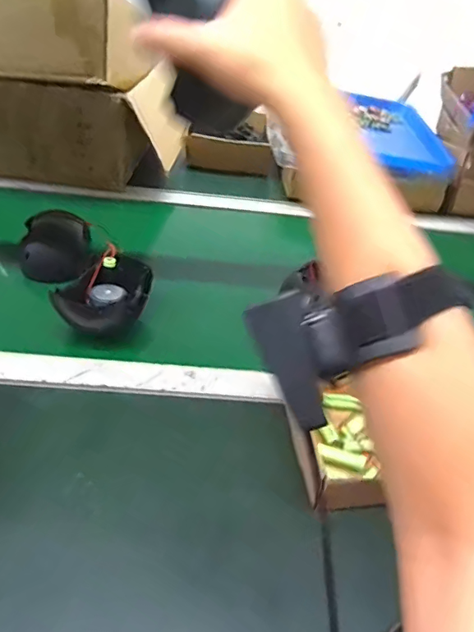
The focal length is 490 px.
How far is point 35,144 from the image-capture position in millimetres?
832

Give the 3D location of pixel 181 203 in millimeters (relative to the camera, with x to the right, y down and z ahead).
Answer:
(-106, -213, 910)

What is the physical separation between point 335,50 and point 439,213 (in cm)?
66.2

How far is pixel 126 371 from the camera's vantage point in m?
0.558

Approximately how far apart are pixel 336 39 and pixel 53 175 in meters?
0.905

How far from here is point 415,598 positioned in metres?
0.196

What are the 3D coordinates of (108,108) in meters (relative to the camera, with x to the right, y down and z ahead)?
(-0.214, -0.345, 0.792)

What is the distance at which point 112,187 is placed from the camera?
2.915 ft

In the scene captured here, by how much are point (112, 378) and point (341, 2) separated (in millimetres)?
1231

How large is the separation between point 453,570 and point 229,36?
0.274 metres

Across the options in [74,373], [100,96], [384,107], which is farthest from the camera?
[384,107]

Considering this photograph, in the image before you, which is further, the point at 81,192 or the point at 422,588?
the point at 81,192

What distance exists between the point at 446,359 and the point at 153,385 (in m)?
0.388

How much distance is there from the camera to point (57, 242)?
0.678m

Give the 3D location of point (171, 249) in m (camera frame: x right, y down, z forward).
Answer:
(-0.123, -0.125, 0.907)

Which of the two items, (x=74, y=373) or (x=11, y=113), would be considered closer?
(x=74, y=373)

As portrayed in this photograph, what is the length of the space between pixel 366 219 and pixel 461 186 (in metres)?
0.815

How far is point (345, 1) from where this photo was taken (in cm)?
125.7

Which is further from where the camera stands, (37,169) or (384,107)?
(384,107)

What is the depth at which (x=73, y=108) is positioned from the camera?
0.789 meters

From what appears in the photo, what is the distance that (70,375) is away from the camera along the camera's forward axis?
0.544 meters

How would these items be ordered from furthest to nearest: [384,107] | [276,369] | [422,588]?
[384,107] > [276,369] > [422,588]

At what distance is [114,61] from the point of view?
748 millimetres
